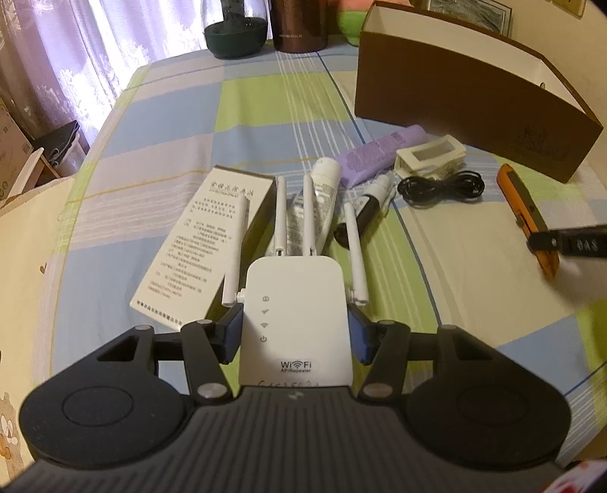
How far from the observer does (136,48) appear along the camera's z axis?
39.98 inches

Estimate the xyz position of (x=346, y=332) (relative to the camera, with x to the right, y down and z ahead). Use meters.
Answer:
(0.024, 0.042, 0.127)

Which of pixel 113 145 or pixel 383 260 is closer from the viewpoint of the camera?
pixel 383 260

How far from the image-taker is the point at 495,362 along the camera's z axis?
61 millimetres

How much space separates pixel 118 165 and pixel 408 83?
365 mm

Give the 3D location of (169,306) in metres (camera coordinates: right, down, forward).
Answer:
(-0.085, 0.043, 0.172)

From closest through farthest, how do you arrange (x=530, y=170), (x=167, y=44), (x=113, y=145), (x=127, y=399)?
(x=127, y=399) < (x=530, y=170) < (x=113, y=145) < (x=167, y=44)

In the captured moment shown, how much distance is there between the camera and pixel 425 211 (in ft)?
0.819

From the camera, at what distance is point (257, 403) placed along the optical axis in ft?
0.185

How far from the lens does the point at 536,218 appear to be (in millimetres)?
218

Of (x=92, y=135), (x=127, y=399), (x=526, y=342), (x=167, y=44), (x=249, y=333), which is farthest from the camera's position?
(x=92, y=135)

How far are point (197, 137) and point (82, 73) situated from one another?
4.801 ft

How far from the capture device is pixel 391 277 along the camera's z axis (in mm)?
218

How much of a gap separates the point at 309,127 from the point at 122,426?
1.095 ft

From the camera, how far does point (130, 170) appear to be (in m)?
0.296

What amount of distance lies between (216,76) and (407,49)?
0.320 metres

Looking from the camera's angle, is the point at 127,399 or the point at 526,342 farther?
the point at 526,342

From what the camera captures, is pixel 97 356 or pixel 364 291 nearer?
pixel 97 356

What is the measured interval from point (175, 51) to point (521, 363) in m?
1.646

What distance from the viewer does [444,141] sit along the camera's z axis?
263 millimetres

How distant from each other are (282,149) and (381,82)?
13.8cm

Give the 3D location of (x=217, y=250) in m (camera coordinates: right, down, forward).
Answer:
(-0.055, 0.006, 0.194)

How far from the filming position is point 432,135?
12.10 inches
